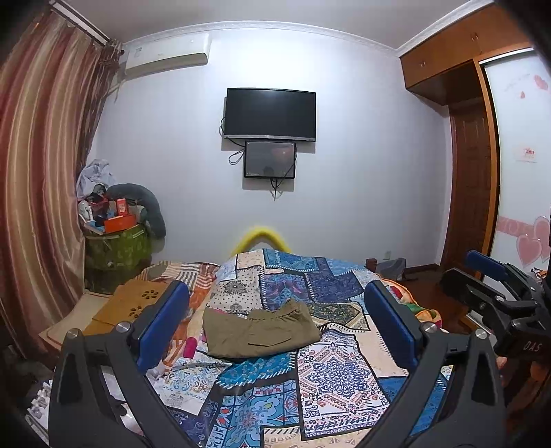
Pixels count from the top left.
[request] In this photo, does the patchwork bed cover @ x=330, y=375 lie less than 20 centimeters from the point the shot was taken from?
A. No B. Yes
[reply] A
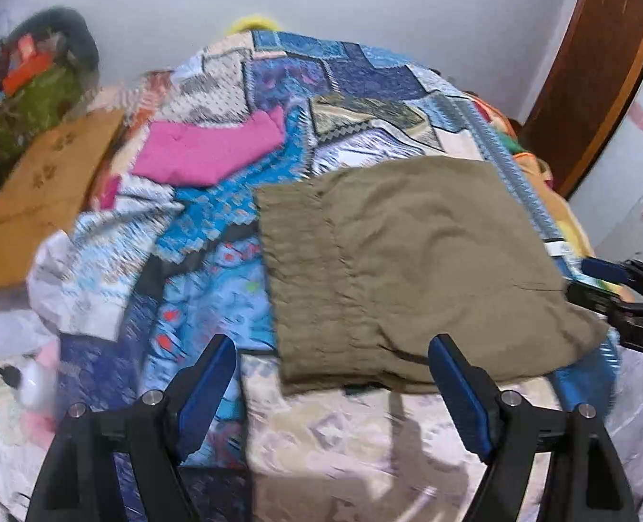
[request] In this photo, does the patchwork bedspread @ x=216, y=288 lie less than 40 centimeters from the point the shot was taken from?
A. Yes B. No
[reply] A
